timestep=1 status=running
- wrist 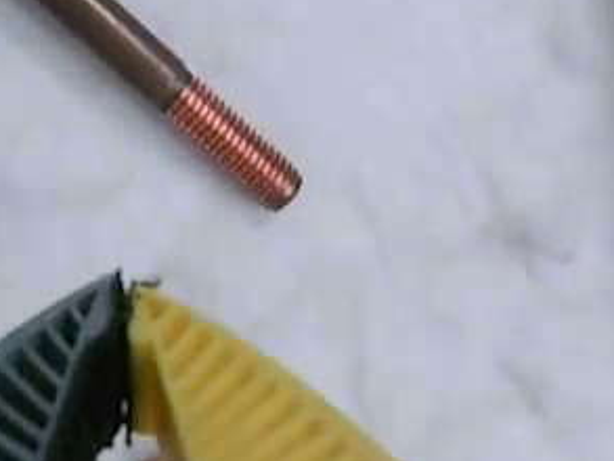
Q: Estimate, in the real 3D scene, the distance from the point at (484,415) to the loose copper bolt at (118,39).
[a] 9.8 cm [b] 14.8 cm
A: [a] 9.8 cm
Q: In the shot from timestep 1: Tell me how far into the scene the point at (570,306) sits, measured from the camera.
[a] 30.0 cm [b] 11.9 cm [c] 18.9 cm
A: [c] 18.9 cm
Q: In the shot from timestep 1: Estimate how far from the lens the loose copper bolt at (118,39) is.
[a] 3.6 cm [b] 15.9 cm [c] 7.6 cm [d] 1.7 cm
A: [b] 15.9 cm
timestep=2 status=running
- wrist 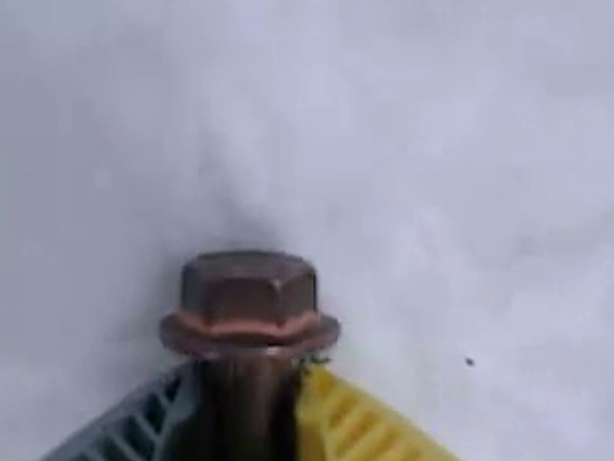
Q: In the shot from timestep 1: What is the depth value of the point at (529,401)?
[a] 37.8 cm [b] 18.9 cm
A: [b] 18.9 cm
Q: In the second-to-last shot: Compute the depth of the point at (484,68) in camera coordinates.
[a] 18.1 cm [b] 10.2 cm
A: [a] 18.1 cm
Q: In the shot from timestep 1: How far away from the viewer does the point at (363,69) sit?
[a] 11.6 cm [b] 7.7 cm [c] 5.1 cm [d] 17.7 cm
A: [d] 17.7 cm
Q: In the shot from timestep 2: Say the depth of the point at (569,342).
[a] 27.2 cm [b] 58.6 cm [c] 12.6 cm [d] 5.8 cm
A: [c] 12.6 cm
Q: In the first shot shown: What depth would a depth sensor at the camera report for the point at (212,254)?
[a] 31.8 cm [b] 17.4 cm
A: [b] 17.4 cm
